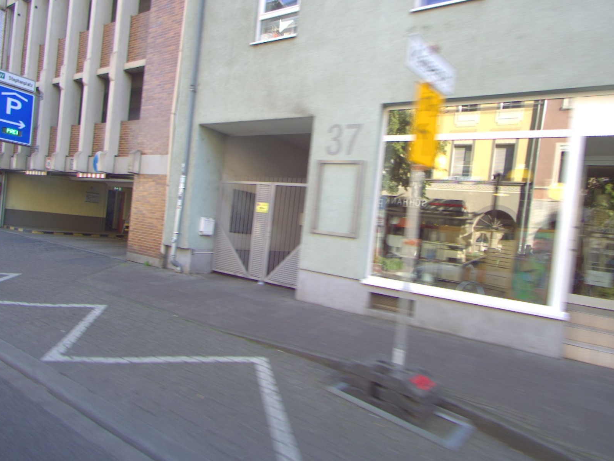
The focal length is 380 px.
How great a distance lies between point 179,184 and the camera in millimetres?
8620

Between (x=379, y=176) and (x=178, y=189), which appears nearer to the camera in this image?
(x=379, y=176)

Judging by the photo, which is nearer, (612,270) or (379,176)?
(379,176)

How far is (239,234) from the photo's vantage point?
32.3ft

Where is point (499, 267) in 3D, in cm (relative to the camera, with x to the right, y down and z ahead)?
(347, 64, 672)

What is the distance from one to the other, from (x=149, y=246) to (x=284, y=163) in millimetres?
4336

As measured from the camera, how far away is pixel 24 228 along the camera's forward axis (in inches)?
601

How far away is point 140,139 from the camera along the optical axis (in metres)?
9.69

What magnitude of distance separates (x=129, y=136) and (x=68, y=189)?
9.01 m

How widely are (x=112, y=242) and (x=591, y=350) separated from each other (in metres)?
14.2

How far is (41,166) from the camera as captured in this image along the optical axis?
12517 millimetres

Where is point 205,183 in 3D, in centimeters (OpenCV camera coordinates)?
(-229, -102, 863)

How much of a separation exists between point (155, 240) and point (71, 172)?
4.67m

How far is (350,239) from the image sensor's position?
6223 millimetres

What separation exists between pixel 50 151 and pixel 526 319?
1408cm

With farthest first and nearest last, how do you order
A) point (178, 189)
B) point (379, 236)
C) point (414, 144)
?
point (178, 189), point (379, 236), point (414, 144)

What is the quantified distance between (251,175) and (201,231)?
7.27ft

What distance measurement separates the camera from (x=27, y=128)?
1215 cm

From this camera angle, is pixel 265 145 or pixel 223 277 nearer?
pixel 223 277

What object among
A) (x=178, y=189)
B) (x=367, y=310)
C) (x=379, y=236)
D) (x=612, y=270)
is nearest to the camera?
(x=367, y=310)

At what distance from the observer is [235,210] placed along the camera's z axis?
31.5 feet

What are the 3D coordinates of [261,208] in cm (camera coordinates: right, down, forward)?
(-99, -46, 822)

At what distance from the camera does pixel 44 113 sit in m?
12.5
